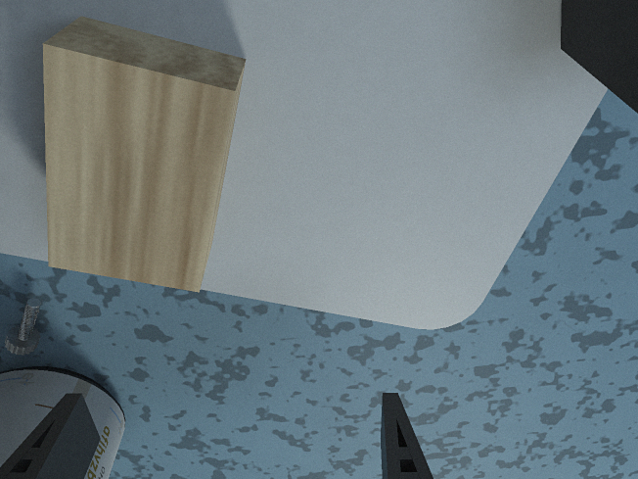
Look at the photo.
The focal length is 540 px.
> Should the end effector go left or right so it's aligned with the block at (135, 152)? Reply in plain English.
Left.
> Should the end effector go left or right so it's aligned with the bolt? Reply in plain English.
Left.
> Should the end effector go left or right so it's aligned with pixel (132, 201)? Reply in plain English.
Left.
